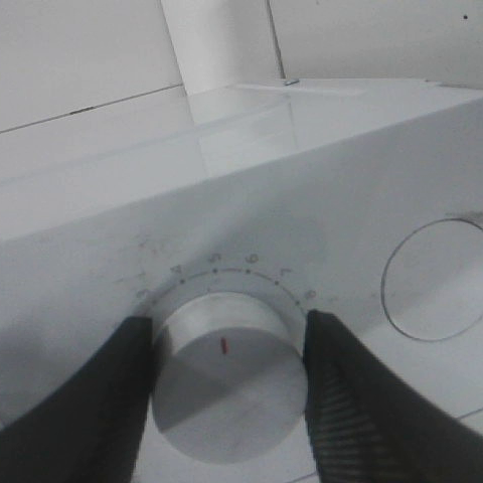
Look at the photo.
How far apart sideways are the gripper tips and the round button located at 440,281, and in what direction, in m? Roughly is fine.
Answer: right: 0.06
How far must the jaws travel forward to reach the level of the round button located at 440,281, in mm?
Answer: 20
